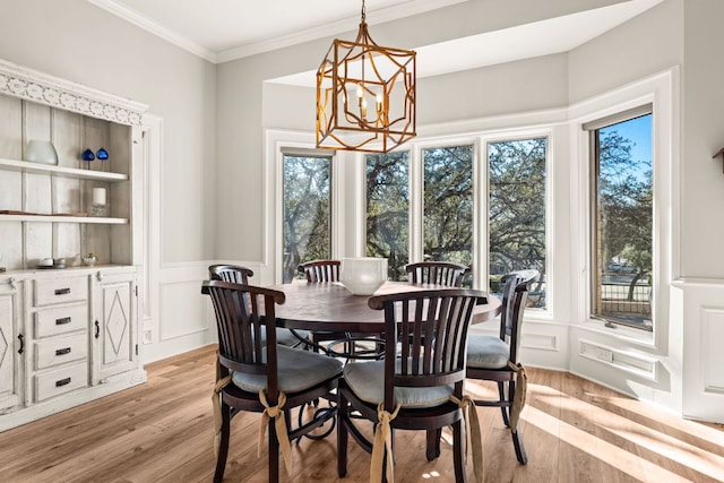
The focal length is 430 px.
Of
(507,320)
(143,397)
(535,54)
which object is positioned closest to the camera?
(507,320)

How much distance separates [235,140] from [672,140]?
12.7 feet

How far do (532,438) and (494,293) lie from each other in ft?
5.87

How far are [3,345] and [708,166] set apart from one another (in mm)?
4522

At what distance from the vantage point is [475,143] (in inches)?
165

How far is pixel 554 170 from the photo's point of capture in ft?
12.6

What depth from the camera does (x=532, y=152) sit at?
400 cm

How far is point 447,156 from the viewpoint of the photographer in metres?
4.36

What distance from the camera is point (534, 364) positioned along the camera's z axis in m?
3.94

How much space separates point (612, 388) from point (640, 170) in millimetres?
1693

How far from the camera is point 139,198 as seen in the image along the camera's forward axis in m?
3.50

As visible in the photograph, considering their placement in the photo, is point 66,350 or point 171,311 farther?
point 171,311

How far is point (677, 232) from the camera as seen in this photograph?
2.92 metres

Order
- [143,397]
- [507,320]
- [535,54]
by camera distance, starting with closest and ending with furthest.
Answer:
[507,320] < [143,397] < [535,54]

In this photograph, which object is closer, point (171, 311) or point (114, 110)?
point (114, 110)

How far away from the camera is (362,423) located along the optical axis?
108 inches

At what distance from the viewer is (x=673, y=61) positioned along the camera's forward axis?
115 inches

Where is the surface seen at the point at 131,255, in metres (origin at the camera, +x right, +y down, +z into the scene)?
(-1.82, 0.11, 3.44)

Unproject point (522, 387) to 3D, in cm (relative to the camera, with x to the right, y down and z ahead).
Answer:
(81, 74, 221)

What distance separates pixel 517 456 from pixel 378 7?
358cm

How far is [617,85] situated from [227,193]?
3.73 metres

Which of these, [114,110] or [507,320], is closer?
[507,320]

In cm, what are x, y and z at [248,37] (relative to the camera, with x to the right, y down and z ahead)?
(-114, -204, 434)
